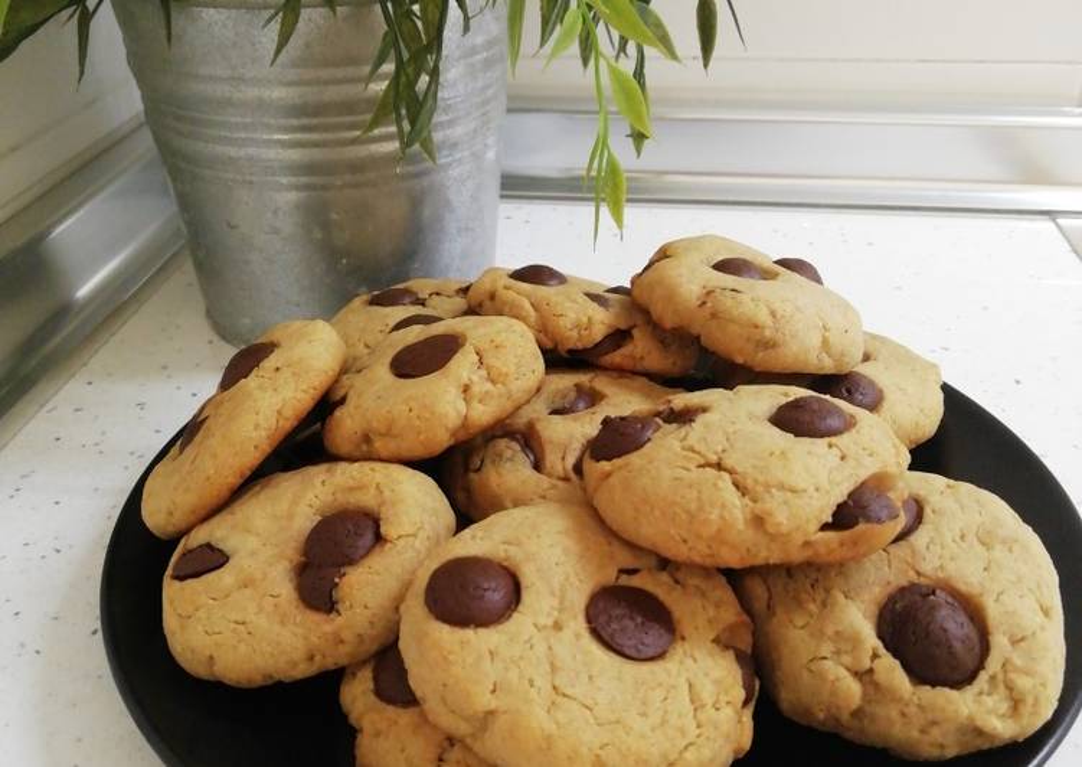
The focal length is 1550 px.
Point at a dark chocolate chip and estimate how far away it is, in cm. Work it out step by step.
Position in the image: (932, 636)
Opposite edges: (888, 597), (977, 674)
Span in the image = sqrt((977 - 888)**2 + (674 - 597)**2) = 118 px
Actual span ~ 2.4 cm
Depth = focal length * actual span / span in the image = 1550 * 2.4 / 118 = 31.5 cm
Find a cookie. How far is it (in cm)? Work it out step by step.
Position in the image: (749, 476)
Opposite edges: (585, 473), (896, 479)
Span in the image = sqrt((896 - 585)**2 + (479 - 473)**2) = 311 px
Actual span ~ 6.6 cm
Depth = focal length * actual span / span in the image = 1550 * 6.6 / 311 = 32.9 cm
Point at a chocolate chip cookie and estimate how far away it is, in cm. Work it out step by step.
Position in the image: (575, 648)
Opposite edges: (405, 601), (754, 694)
Span in the image = sqrt((754 - 405)**2 + (694 - 601)**2) = 361 px
Actual span ~ 7.4 cm
Depth = focal length * actual span / span in the image = 1550 * 7.4 / 361 = 31.8 cm
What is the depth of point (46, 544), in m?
0.409
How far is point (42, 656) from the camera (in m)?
0.372
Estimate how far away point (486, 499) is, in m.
0.368
